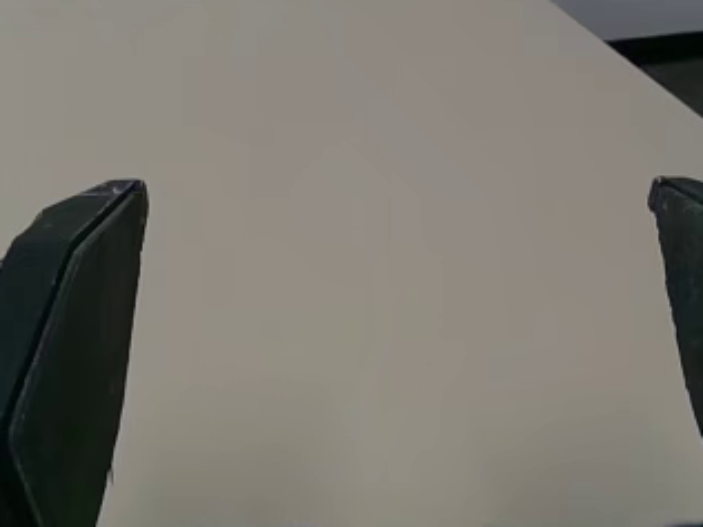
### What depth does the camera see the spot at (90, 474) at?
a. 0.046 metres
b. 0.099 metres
b

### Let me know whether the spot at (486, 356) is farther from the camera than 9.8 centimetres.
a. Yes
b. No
a

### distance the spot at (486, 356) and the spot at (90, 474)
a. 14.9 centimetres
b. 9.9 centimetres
a

